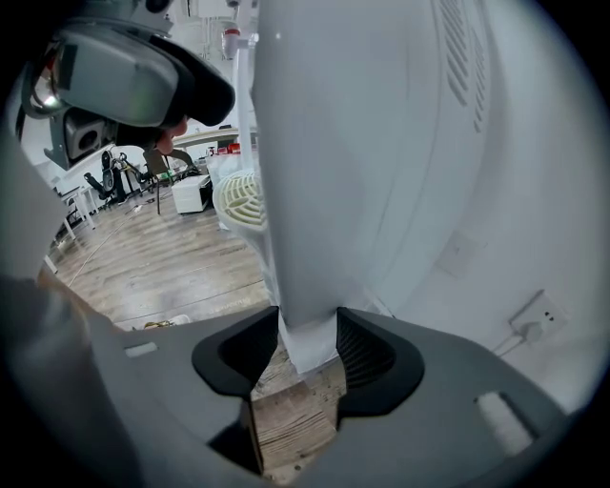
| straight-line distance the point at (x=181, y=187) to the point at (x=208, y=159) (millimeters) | 339 |
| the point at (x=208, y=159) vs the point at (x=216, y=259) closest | point at (x=216, y=259) |
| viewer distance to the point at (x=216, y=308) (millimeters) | 452 |
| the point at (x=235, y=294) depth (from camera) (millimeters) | 507 |
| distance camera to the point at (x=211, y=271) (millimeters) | 596 |
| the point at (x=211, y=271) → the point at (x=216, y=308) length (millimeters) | 213 |
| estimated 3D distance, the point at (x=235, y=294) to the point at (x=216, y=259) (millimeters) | 262 |
